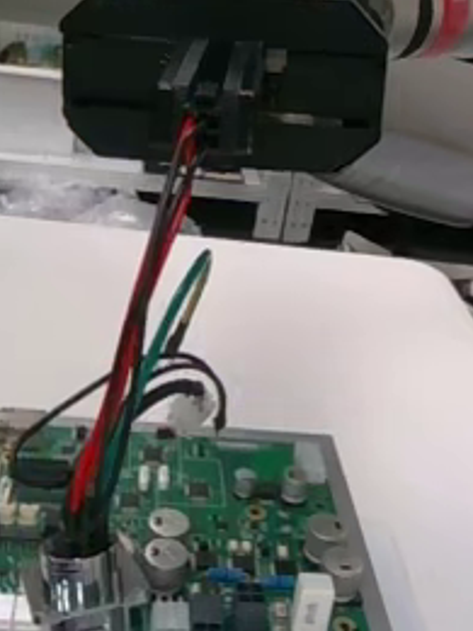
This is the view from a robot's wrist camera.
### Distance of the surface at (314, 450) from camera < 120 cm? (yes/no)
Yes

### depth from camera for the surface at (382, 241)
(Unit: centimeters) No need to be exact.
309

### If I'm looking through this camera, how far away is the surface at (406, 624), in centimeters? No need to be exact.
48

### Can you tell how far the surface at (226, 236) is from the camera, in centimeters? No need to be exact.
307

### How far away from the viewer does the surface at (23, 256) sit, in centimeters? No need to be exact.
104

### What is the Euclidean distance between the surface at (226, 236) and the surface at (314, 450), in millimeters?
2567

